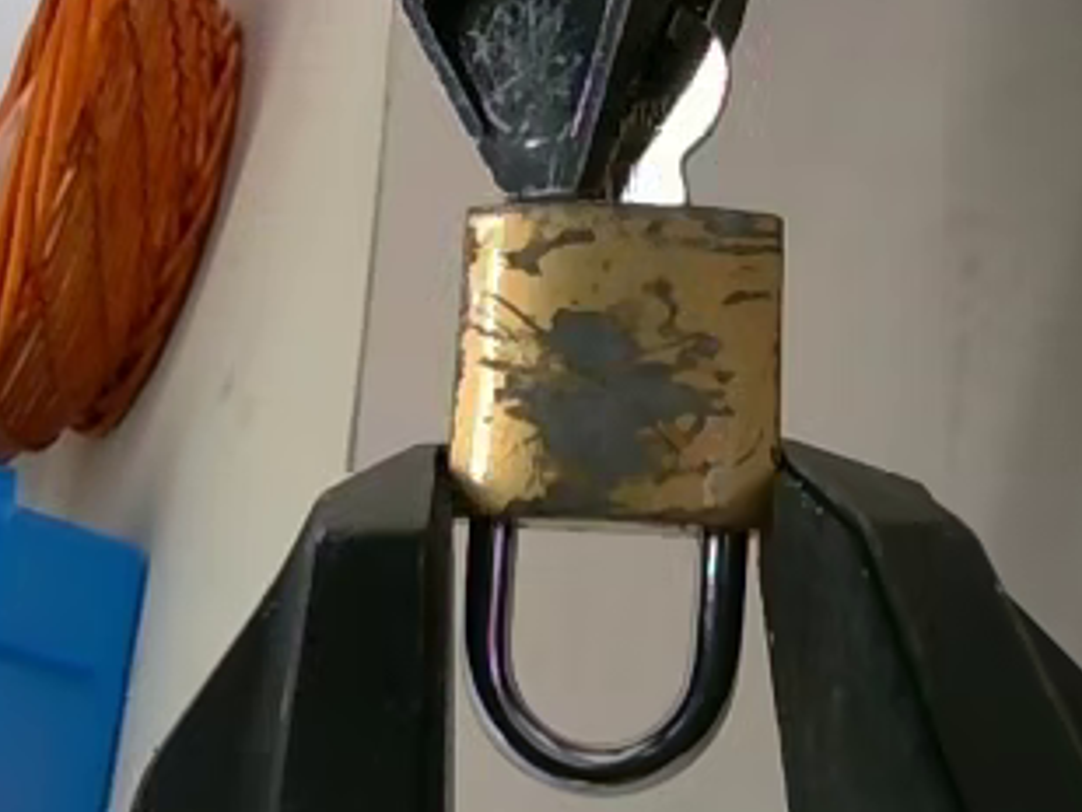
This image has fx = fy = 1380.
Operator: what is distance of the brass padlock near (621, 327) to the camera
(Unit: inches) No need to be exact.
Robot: 4 in
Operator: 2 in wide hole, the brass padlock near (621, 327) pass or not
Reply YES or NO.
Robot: YES
